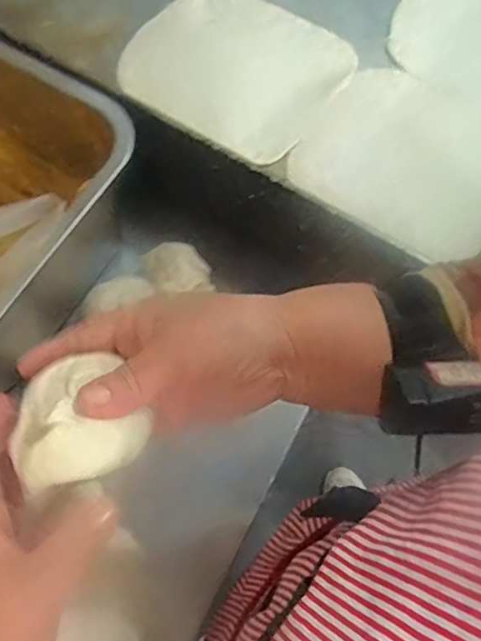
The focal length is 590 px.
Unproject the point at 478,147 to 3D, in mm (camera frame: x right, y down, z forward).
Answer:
(226, -163, 585)

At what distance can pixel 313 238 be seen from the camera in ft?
1.779

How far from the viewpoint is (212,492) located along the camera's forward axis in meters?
0.816

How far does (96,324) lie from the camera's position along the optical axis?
31.8 centimetres

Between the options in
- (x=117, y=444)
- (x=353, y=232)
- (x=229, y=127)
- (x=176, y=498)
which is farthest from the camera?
(x=176, y=498)

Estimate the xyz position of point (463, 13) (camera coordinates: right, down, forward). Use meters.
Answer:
(0.225, -0.309, 0.635)

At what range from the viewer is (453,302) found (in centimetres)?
30.1

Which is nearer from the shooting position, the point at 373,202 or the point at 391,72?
the point at 373,202

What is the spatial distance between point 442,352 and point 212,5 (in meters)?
0.477

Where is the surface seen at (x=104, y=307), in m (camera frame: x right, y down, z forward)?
(-0.124, -0.010, 0.530)

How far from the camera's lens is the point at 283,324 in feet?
0.970

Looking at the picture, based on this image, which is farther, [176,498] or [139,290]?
[176,498]

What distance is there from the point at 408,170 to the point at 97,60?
12.01 inches

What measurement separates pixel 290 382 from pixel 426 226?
0.964ft

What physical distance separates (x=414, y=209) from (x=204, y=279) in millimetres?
200

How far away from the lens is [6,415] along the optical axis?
329 mm

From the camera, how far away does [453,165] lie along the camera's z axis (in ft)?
1.894

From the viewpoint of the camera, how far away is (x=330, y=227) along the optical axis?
51.9cm

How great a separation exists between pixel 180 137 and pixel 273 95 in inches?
4.25

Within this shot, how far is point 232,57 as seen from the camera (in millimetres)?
586

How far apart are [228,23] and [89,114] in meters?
0.204

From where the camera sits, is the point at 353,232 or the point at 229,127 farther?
the point at 229,127

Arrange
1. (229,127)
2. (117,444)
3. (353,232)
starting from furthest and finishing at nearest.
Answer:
(229,127), (353,232), (117,444)
